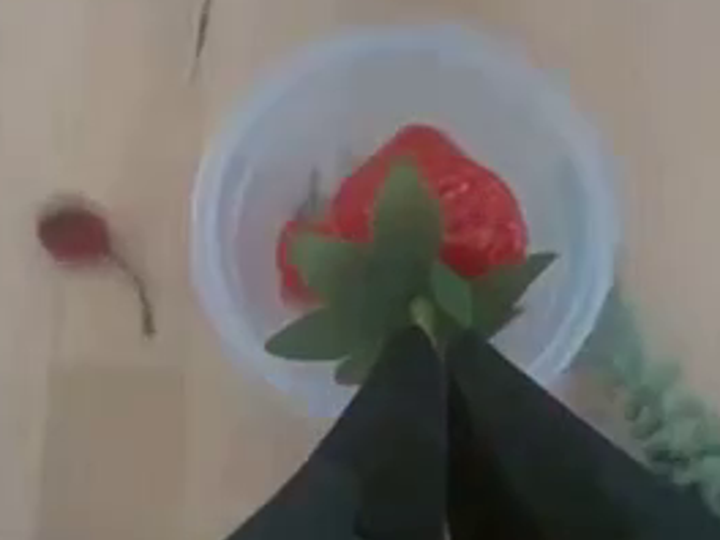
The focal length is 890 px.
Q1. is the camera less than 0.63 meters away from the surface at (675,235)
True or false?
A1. true

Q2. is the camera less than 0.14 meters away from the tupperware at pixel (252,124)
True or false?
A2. false

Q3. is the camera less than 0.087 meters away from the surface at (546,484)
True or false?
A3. true

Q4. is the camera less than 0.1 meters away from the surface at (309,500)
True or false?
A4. true

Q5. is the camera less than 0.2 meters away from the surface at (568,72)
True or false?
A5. false

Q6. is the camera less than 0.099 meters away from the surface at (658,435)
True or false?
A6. false

